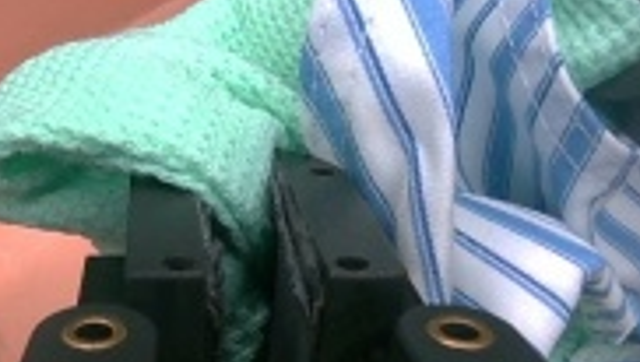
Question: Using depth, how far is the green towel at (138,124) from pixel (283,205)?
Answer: 21 millimeters

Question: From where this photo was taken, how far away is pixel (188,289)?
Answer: 80 millimeters

